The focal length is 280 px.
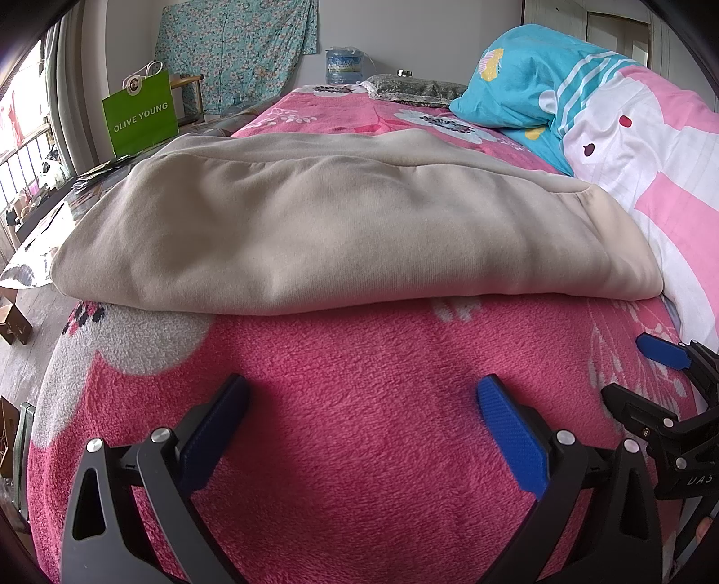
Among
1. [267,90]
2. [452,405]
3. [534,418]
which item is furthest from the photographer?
[267,90]

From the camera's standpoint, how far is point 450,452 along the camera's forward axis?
0.101 m

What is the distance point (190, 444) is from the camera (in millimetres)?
65

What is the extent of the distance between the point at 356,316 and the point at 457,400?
0.064m

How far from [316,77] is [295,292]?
3.315m

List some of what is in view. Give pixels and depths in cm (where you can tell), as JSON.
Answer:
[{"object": "clear water jug", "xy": [343, 65]}, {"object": "pink floral fleece blanket", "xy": [359, 404], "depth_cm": 11.3}, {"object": "beige folded fleece garment", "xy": [341, 224]}, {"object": "turquoise pillow", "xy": [517, 90], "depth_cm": 54.0}, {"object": "green paper shopping bag", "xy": [139, 114]}]

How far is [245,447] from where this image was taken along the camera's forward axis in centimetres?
9.6

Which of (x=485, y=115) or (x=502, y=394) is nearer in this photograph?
(x=502, y=394)

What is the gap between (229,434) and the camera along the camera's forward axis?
0.089 m

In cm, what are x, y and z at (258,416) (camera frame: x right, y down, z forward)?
(-4.2, 4.7, 10.5)

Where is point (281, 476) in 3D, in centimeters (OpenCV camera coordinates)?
(-3.0, 6.6, 9.0)

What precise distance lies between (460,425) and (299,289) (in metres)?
0.094

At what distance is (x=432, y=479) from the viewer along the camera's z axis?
0.094m

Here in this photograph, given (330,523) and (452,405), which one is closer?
(330,523)

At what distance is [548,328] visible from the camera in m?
0.142

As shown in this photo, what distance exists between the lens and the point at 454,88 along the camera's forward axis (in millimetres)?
1291

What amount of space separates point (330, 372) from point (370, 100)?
51.25 inches

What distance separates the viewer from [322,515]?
8.2cm
